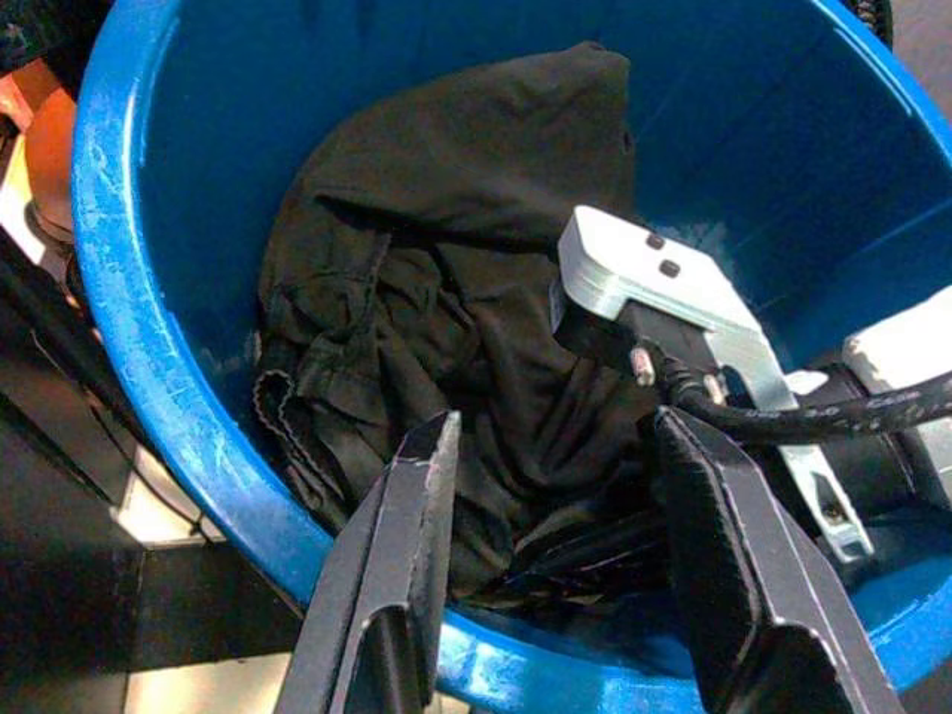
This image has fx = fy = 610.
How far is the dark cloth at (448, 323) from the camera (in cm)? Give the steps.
Actual size ≈ 21.8 cm
Endpoints: (431, 83), (469, 597)
Size in the image = √((469 - 431)² + (597 - 83)²) = 515 px
Depth = focal length · actual size / size in the image = 610 · 21.8 / 515 = 25.8 cm
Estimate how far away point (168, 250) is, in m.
0.16
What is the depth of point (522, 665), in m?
0.12
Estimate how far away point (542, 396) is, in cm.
25.7
